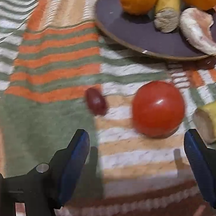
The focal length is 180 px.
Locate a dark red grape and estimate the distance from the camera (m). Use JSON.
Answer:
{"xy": [96, 102], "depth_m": 0.166}

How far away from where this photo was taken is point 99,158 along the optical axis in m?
0.15

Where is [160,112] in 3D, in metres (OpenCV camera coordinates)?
(0.041, 0.004, 0.136)

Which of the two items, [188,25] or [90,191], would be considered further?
[188,25]

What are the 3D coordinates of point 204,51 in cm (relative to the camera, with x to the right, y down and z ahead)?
(10.6, -6.2, 17.3)

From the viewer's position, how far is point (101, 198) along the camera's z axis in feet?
0.44

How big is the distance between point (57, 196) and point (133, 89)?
0.14 metres

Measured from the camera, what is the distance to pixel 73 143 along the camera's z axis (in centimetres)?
10.2

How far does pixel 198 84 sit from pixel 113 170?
12.9 cm

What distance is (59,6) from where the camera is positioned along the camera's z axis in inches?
9.94

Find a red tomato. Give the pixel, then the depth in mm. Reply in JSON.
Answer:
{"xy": [158, 113], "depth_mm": 136}

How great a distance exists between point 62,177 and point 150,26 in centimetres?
21.6

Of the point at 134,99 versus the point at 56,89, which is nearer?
the point at 134,99

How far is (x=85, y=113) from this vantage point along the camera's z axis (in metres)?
0.17

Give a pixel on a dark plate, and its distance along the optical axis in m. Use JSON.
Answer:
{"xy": [125, 29], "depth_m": 0.216}

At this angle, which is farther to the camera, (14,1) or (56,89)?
(14,1)

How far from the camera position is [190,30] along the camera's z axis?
180mm

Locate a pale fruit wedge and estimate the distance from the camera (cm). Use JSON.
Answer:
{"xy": [199, 30], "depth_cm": 17.6}

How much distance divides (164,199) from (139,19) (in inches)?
8.69

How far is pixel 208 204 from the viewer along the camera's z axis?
11.9 cm

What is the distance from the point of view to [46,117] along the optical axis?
177mm
